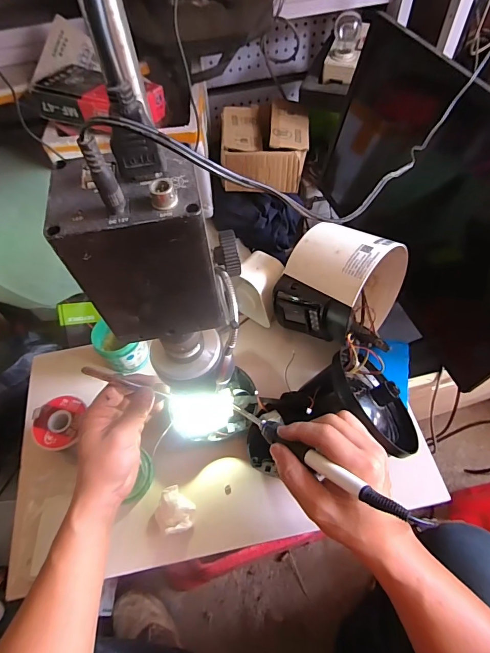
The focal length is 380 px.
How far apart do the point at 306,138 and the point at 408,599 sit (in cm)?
89.0

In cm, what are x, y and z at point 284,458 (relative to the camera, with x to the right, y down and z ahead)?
(3.5, 11.6, 33.2)

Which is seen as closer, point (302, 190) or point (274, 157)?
point (274, 157)

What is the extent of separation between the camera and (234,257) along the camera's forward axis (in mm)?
370

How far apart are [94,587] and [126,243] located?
360mm

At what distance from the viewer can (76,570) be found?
13.79 inches

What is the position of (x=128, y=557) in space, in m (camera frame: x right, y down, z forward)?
(-0.127, 0.251, 0.413)

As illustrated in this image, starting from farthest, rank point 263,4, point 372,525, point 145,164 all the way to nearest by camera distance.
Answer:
point 263,4, point 372,525, point 145,164

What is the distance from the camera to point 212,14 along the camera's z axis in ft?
2.562

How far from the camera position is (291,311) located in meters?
0.487

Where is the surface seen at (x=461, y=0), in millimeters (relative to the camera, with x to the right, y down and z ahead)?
(431, -649, 755)

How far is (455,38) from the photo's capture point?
80.2cm

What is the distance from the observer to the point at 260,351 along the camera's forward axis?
1.805 ft

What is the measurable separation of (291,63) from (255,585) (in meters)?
1.421

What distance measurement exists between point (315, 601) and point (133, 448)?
62.7cm

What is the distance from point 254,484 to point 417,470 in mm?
196

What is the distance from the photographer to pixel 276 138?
0.880 metres

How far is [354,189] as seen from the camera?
3.310 feet

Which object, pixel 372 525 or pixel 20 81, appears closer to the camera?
pixel 372 525

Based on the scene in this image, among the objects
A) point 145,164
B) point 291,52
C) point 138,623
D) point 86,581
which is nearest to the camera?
point 145,164

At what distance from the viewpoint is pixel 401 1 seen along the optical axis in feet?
3.030

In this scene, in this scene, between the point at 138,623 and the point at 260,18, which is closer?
the point at 138,623

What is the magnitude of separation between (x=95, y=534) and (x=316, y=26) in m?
1.379
